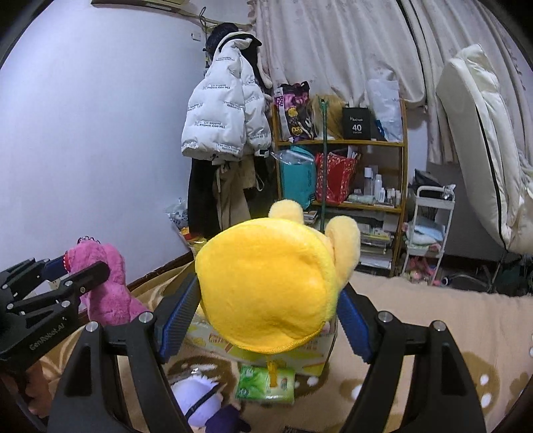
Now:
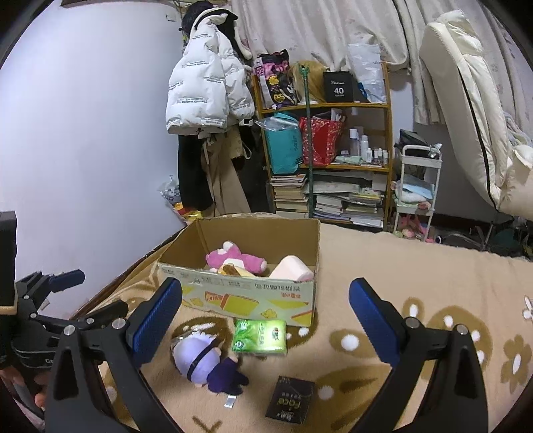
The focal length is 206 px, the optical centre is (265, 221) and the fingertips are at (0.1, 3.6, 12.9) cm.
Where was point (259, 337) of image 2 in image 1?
[266, 386]
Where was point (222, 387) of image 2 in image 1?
[221, 432]
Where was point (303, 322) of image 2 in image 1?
[313, 371]
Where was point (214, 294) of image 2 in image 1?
[219, 337]
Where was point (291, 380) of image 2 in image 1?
[298, 431]
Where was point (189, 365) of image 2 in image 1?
[187, 409]
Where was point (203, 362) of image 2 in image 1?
[202, 407]
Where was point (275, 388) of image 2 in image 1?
out of view
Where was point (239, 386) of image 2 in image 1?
[240, 432]
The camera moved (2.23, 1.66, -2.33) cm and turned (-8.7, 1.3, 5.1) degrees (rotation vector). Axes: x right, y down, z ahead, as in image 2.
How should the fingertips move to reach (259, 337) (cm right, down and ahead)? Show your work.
In image 1: (266, 386)
Lens distortion: too large to triangulate
Depth by eye ≈ 25.4 cm
Right of the camera ≈ -0.9 cm
Down from the camera ≈ 16.2 cm
Offset = (right, down, depth) − fingertips = (-0.9, 16.2, 25.4) − (0.1, 3.6, 12.9) = (-1.0, 12.6, 12.5) cm
Would the fingertips close on that exact spot? no
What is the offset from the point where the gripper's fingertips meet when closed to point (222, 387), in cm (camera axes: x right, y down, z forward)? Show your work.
In image 1: (221, 432)
Lens distortion: too large to triangulate
Depth by eye ≈ 19.4 cm
Right of the camera ≈ -5.5 cm
Down from the camera ≈ 21.1 cm
Offset = (right, down, depth) − fingertips = (-5.5, 21.1, 19.4) − (0.1, 3.6, 12.9) = (-5.6, 17.5, 6.5) cm
Would the fingertips close on that exact spot? no
